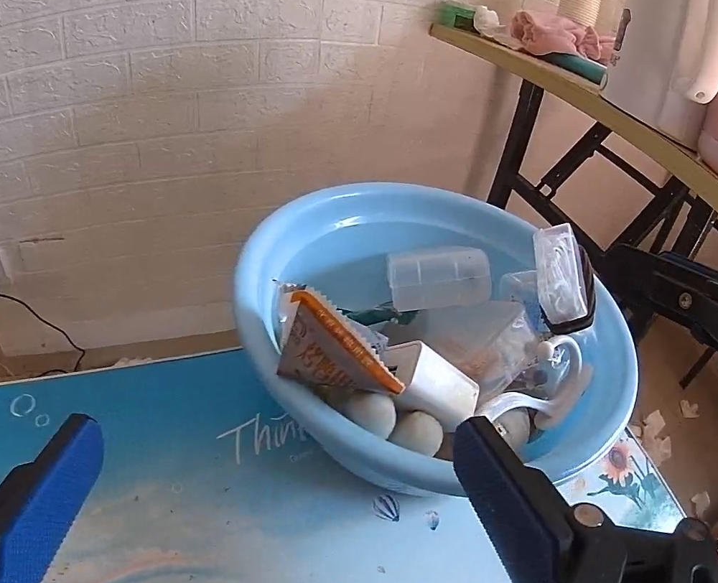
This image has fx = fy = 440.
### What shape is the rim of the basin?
The rim is round.

### The point at (306, 203) vs the light blue basin at pixel (612, 382): is the first one nearer the camera? Return a boolean.
False

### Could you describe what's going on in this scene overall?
A basin filled with assorted items, including a snack packet, clear plastic containers and some rounded objects, sits on a blue printed surface. Behind it is a pale wall with a brick pattern, and a folding table with things on it stands to the right. Dark gripper fingers with blue pads reach in from the bottom of the view.

### What's the camera depth reading for the white charger block at pixel (432, 382)?
18.6 centimetres

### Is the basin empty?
No, it has a number of items in it.

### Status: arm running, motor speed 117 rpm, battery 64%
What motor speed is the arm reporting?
The motor speed is 117 rpm.

### Where along the depth axis is the orange snack packet at pixel (332, 353), counting from the camera?
17.2 centimetres

### The picture-printed mat at pixel (202, 533) is how far from the camera?
20.4 centimetres

